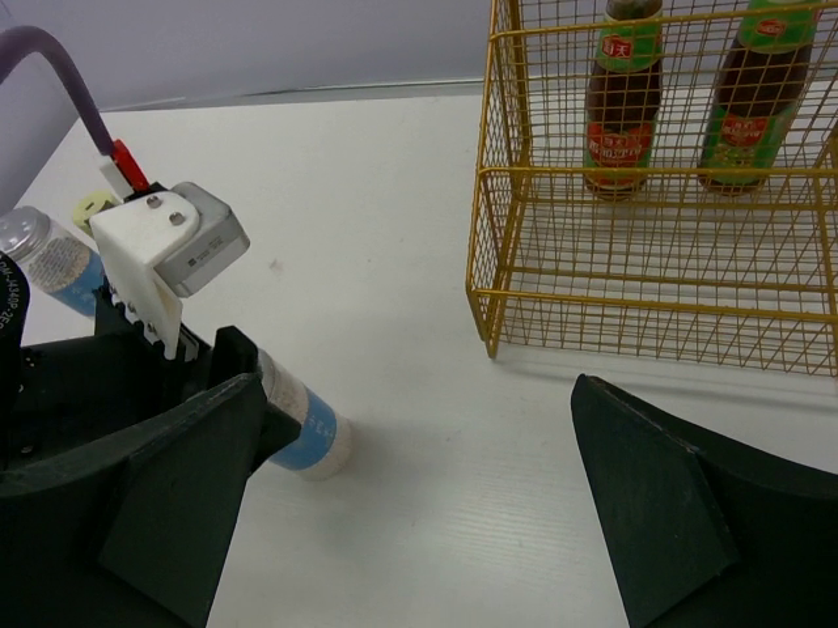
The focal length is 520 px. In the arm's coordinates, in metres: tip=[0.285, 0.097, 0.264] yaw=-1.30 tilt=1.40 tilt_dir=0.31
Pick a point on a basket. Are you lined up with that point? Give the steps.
Basket: pixel (682, 271)
Spot straight below the gripper: (511, 524)
Gap right in the picture ≈ 0.161 m
Gap up in the picture ≈ 0.192 m
Picture right, in the arm's axes = (cos(yaw), sin(yaw)) = (cos(-1.30), sin(-1.30)) = (0.267, -0.964)
Picture up, in the arm's axes = (-sin(yaw), cos(yaw)) = (0.964, 0.267)
Move = gap right × picture right + gap up × picture up = 0.161 × (0.267, -0.964) + 0.192 × (0.964, 0.267) = (0.228, -0.104) m
Goal = tip + move = (0.285, 0.097) + (0.228, -0.104) = (0.513, -0.007) m
Length of the move = √(0.228² + (-0.104)²) = 0.251 m
Lined up (within 0.02 m)? 0.251 ≥ 0.02, so no
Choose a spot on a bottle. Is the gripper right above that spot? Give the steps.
Bottle: pixel (623, 85)
Spot straight below the gripper: (511, 524)
Gap right in the picture ≈ 0.115 m
Gap up in the picture ≈ 0.250 m
Picture right, in the arm's axes = (cos(yaw), sin(yaw)) = (cos(-1.30), sin(-1.30)) = (0.267, -0.964)
Picture up, in the arm's axes = (-sin(yaw), cos(yaw)) = (0.964, 0.267)
Move = gap right × picture right + gap up × picture up = 0.115 × (0.267, -0.964) + 0.250 × (0.964, 0.267) = (0.272, -0.044) m
Goal = tip + move = (0.285, 0.097) + (0.272, -0.044) = (0.557, 0.053) m
Length of the move = √(0.272² + (-0.044)²) = 0.276 m
Lined up (within 0.02 m)? 0.276 ≥ 0.02, so no
